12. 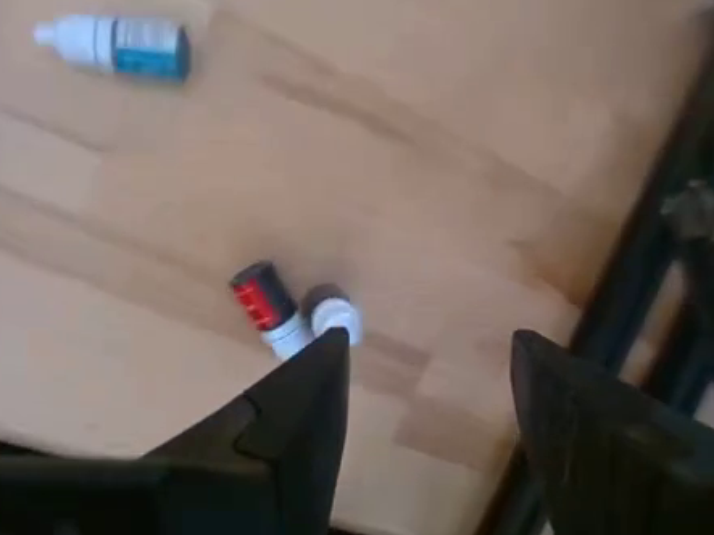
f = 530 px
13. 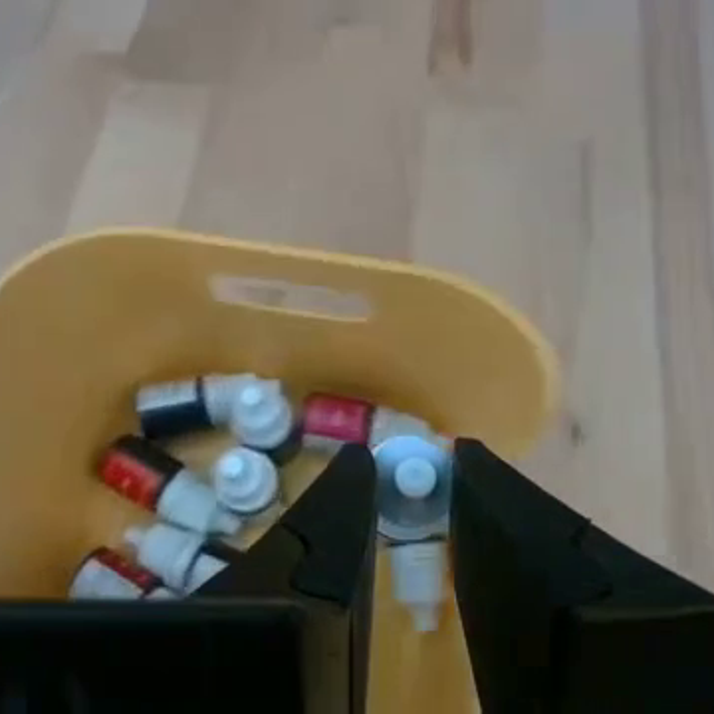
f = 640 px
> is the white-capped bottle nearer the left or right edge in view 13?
left
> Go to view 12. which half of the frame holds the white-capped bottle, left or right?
left
